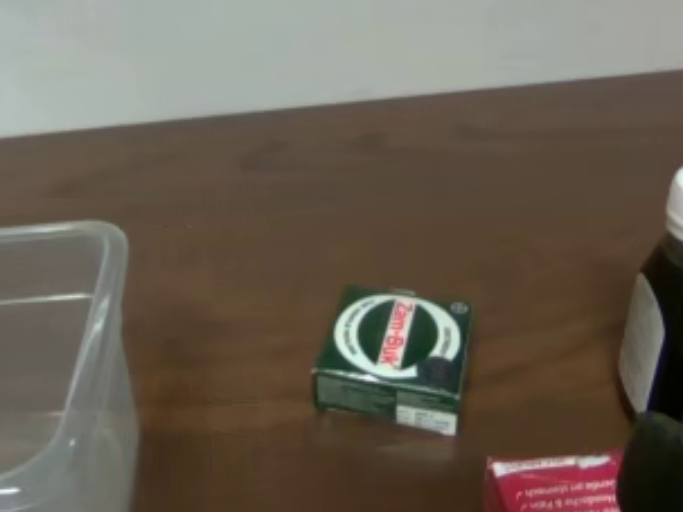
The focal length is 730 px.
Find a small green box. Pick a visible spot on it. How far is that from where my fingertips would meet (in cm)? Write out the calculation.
Where the fingertips would meet: pixel (255, 468), depth ≈ 9.5 cm
Small green box: pixel (395, 348), depth ≈ 32.1 cm
Ahead = object depth - fingertip depth = 32.1 - 9.5 = 22.6 cm
Right of the fingertips ≈ 6.1 cm
Down from the fingertips ≈ 3.0 cm
Distance = √(ahead² + right² + down²) = √(22.6² + 6.1² + 3.0²) = 23.6 cm
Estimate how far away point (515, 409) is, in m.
0.314
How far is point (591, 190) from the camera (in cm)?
45.8
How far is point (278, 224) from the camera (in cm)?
45.8
